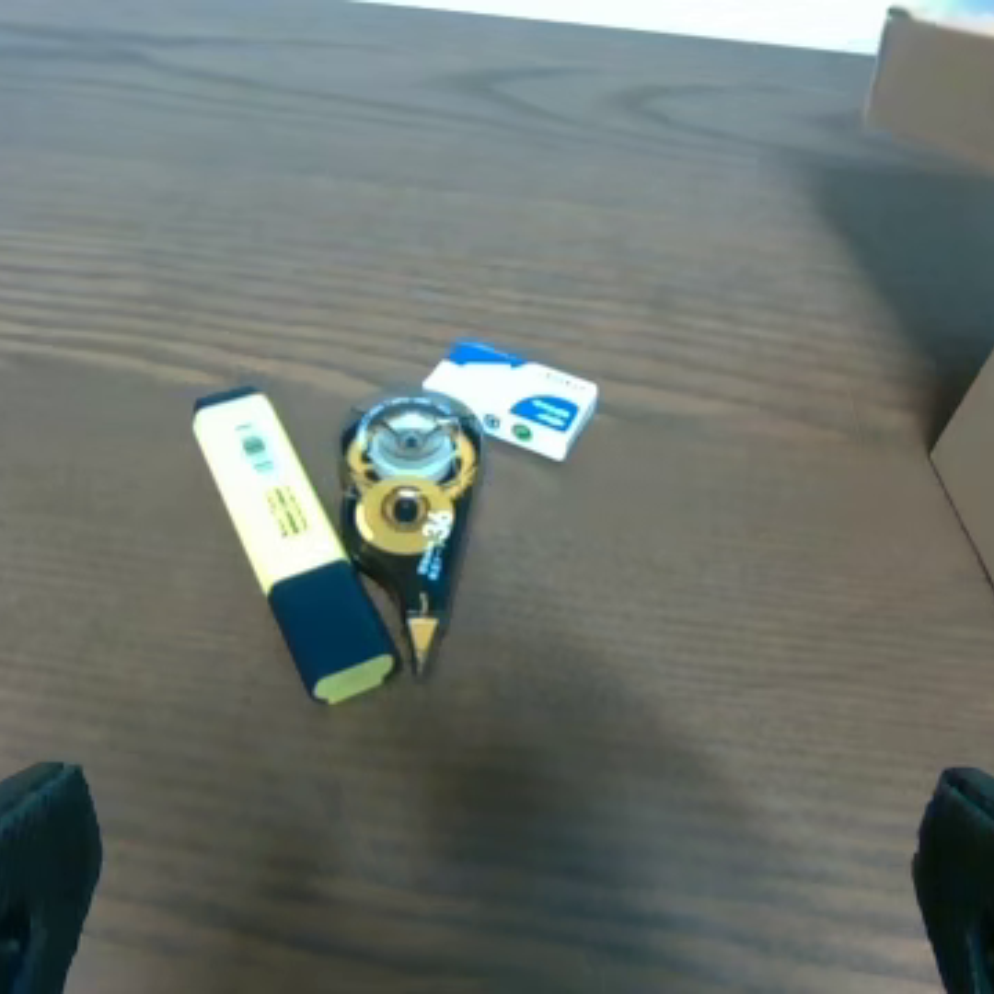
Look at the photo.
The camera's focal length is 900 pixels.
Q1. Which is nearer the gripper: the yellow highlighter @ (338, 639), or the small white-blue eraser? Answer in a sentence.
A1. Closer one's the yellow highlighter.

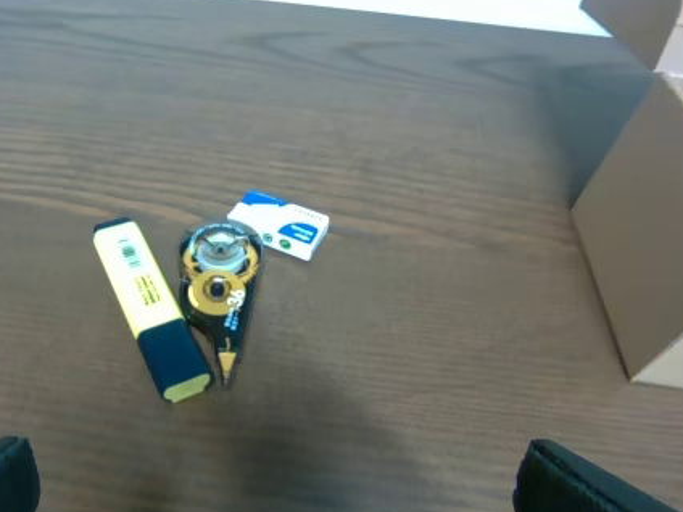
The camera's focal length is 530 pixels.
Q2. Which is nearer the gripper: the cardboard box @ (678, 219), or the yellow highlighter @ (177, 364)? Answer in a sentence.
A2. Closer one's the yellow highlighter.

